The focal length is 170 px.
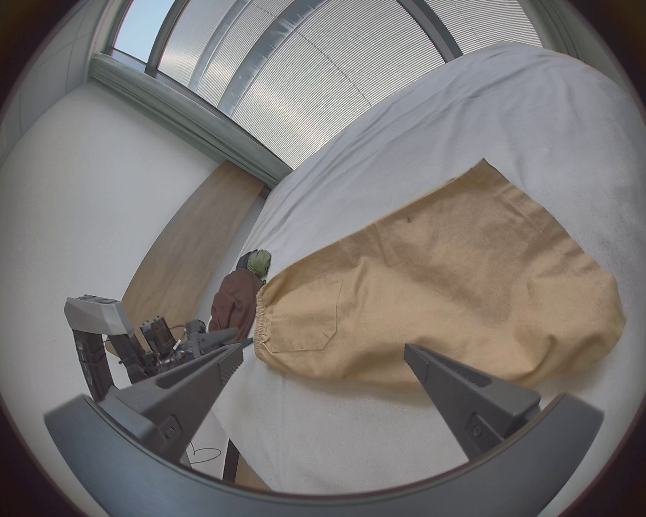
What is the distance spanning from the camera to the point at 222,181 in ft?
3.703

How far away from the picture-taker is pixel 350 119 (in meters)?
0.957

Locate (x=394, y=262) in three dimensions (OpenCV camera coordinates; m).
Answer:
(0.095, 0.005, 0.221)

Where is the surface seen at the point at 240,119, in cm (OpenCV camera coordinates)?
(-61.2, -104.1, 101.7)

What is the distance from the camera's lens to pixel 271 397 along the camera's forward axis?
0.863 ft

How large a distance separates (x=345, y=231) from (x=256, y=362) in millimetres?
350

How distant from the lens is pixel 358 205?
14.14 inches

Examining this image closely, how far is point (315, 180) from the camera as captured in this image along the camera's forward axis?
662mm

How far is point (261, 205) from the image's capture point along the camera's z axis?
1332 mm

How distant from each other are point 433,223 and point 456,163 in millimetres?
135

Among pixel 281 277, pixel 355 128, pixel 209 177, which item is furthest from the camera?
pixel 209 177

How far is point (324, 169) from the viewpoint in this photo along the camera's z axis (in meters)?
0.664

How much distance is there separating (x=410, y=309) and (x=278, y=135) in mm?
1409

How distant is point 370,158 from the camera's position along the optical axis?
0.434 m

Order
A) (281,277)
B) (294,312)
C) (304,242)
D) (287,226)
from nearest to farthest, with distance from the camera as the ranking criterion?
1. (294,312)
2. (281,277)
3. (304,242)
4. (287,226)

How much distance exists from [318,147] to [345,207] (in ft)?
3.383

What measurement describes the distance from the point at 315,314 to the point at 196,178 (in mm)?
1409

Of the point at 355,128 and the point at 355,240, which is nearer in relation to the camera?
the point at 355,240

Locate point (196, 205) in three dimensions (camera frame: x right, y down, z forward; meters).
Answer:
(-0.821, -0.345, 0.958)

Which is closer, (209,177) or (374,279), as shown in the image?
(374,279)

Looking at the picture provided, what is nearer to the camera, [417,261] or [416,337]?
[416,337]

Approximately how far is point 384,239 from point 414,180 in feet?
0.447

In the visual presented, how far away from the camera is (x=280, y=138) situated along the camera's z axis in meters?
1.124
